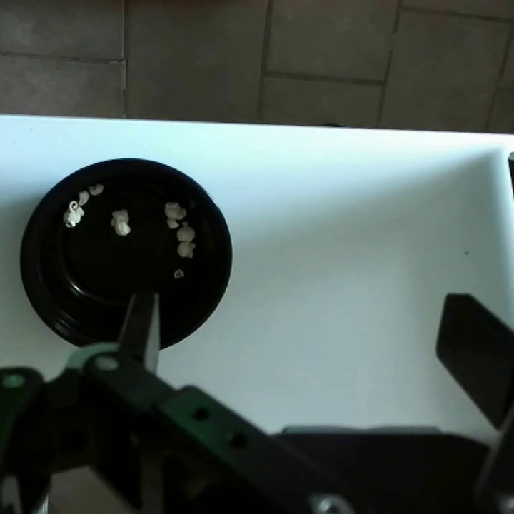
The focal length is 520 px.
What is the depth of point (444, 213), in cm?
54.9
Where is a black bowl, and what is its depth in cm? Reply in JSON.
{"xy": [89, 266], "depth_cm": 49.3}
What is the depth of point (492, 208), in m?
0.557
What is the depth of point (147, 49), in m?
1.099
